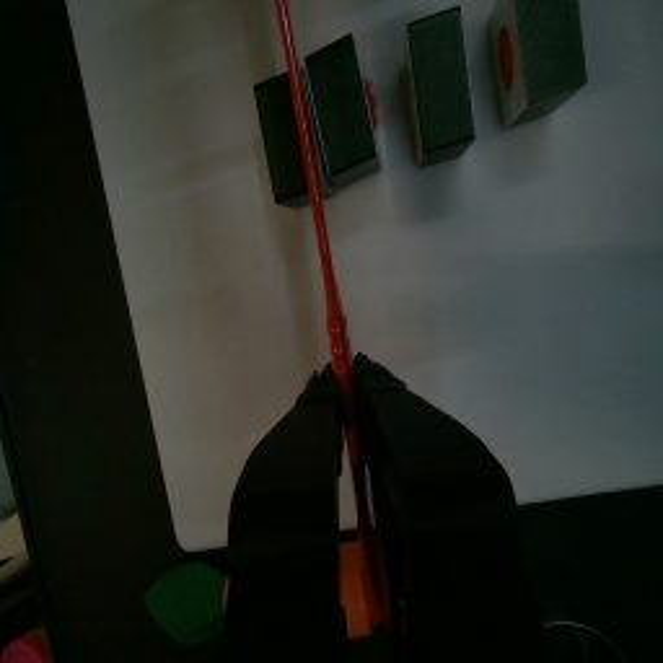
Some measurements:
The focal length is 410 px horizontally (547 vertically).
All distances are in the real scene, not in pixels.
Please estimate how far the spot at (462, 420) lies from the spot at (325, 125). Around 12.0 cm, point to point.
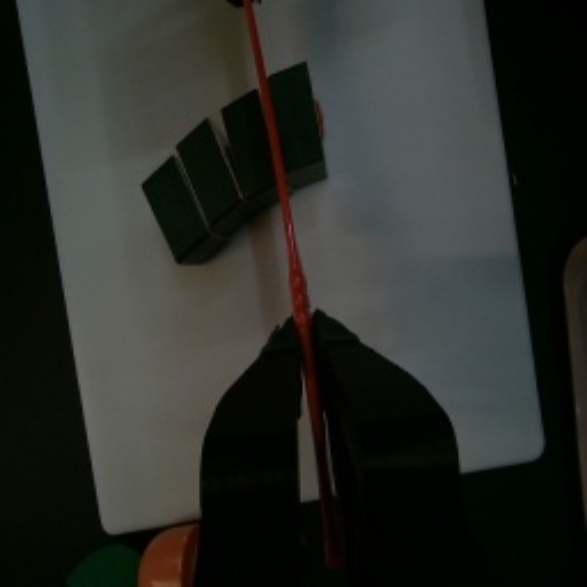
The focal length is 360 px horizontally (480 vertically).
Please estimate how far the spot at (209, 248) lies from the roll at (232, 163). Around 4.2 cm, point to point.
